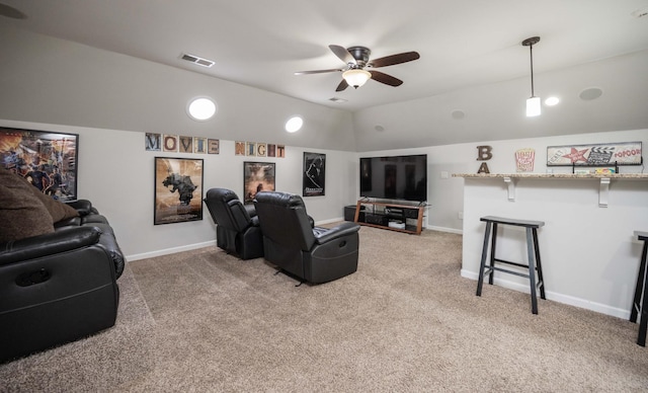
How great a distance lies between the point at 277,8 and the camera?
2322 mm

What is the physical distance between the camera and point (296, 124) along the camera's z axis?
224 inches

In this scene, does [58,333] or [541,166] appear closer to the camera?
[58,333]

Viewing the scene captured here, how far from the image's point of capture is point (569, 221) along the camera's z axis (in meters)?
2.60

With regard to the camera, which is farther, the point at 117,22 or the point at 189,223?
the point at 189,223

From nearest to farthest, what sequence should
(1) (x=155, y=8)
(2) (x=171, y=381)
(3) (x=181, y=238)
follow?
1. (2) (x=171, y=381)
2. (1) (x=155, y=8)
3. (3) (x=181, y=238)

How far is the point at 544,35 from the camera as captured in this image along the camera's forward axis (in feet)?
9.16

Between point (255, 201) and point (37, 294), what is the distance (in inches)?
77.1

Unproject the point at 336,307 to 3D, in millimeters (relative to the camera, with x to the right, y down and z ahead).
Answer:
(119, 1043, 2562)

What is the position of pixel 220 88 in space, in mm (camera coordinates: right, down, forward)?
(-1573, -1635, 4129)

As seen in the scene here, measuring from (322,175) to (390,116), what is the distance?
6.84 ft

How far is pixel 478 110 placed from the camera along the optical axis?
15.8 feet

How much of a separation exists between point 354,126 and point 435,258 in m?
3.74

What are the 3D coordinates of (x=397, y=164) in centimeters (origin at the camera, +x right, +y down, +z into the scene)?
(172, -75, 638)

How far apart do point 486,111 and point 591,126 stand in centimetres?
148

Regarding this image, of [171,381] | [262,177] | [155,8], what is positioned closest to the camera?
[171,381]

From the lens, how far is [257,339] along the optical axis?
2055mm

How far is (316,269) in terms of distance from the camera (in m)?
2.96

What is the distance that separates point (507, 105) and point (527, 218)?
8.49 ft

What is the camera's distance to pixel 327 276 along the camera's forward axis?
3072mm

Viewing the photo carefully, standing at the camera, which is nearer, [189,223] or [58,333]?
[58,333]

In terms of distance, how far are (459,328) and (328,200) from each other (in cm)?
497

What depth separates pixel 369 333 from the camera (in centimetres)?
214
